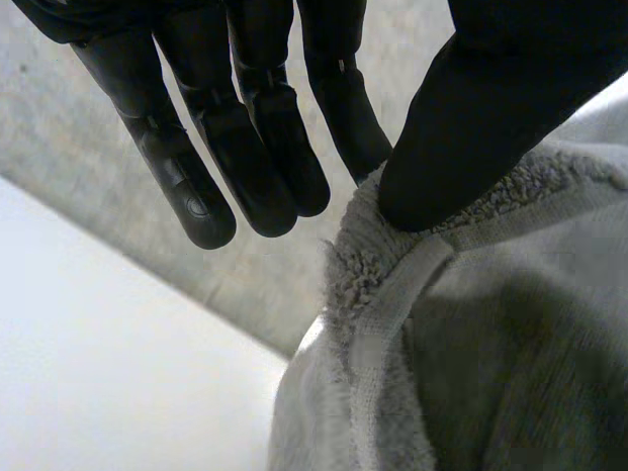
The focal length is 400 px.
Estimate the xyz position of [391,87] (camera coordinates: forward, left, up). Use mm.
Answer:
(533, -105, 199)

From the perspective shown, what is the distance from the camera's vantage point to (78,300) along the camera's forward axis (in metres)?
0.416

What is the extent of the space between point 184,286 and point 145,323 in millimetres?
99

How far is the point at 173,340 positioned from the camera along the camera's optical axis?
442 millimetres

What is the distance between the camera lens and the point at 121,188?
1.643 ft

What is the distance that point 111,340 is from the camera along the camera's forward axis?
1.326ft

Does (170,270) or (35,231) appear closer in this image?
(35,231)

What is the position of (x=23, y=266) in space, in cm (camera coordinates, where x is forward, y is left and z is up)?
(40.4, 29.6, -3.2)

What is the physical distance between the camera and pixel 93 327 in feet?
1.321

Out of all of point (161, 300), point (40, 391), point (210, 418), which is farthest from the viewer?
point (161, 300)

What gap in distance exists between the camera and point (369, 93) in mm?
530

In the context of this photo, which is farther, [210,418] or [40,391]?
[210,418]

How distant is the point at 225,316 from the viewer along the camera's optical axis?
54.5 centimetres

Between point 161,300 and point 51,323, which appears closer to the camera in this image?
point 51,323

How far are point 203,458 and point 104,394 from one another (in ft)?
0.359

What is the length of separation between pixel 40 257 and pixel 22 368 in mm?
135

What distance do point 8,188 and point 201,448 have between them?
36.9cm

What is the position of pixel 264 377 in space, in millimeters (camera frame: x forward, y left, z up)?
(484, 61, -174)

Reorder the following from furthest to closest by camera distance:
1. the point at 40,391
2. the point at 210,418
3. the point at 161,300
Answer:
1. the point at 161,300
2. the point at 210,418
3. the point at 40,391

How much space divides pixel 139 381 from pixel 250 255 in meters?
0.211

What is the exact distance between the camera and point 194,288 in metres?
0.534

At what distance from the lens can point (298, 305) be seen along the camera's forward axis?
1.835 feet

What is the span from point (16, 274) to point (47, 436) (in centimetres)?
16.8
